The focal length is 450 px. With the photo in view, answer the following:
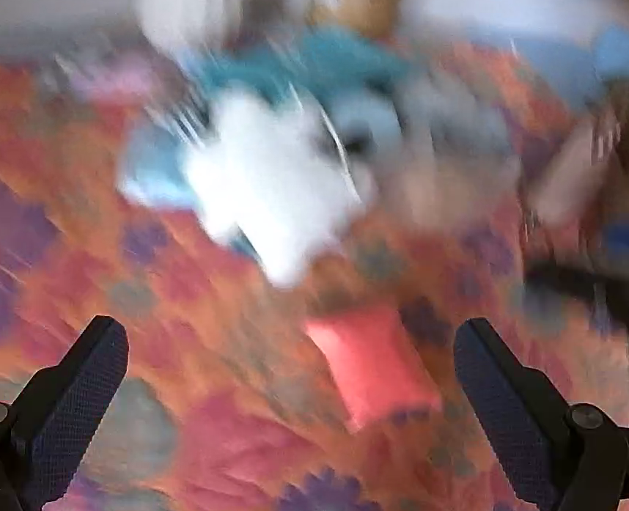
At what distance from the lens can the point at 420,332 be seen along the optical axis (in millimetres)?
237

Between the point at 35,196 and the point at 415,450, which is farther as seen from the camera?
the point at 35,196

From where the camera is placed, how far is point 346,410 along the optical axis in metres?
0.20

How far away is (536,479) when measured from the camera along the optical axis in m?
0.07

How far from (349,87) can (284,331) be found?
0.14 meters

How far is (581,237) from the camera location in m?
0.31

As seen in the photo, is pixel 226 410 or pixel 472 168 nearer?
pixel 226 410

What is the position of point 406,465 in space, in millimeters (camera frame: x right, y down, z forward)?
(43, 98, 192)

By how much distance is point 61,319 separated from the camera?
198mm

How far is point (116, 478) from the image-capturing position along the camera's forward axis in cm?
16.2

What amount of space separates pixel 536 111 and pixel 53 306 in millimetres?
456

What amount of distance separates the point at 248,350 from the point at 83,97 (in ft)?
0.77

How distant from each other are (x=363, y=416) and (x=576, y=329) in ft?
0.54

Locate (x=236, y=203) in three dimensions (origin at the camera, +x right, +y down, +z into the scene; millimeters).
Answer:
(-37, -25, 212)

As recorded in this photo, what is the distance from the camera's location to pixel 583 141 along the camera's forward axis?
0.849ft

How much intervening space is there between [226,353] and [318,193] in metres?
0.09

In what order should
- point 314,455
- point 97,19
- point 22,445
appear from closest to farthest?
1. point 22,445
2. point 314,455
3. point 97,19

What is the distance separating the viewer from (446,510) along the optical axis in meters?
0.18

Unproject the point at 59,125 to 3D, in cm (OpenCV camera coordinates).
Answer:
(-18.2, -8.9, 27.5)

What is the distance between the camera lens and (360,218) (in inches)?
10.94

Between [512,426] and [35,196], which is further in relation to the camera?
[35,196]

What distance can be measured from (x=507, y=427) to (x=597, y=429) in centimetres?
2.1

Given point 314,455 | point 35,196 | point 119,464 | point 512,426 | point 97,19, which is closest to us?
point 512,426
